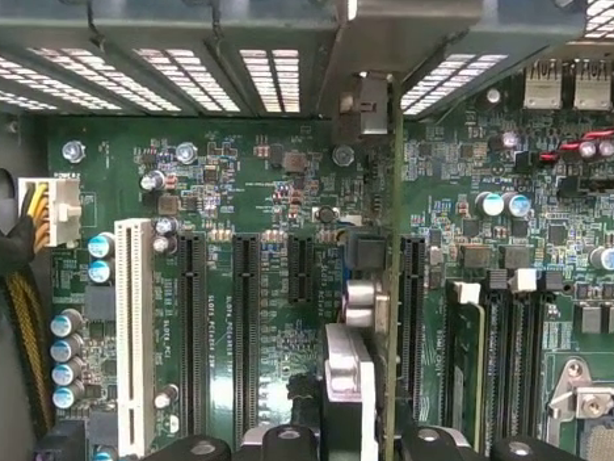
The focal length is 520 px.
Query: What's the depth of pixel <293, 356> in this frame? Measure in m.
Result: 0.199
Query: Along the viewing direction, how far away is pixel <50, 47>? Measure in m.
Result: 0.098
Query: Depth estimate for the motherboard at <293, 191>, please. Measure in m.
Result: 0.195
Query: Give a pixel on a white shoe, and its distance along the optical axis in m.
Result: white shoe not found
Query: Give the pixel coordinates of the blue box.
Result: blue box not visible
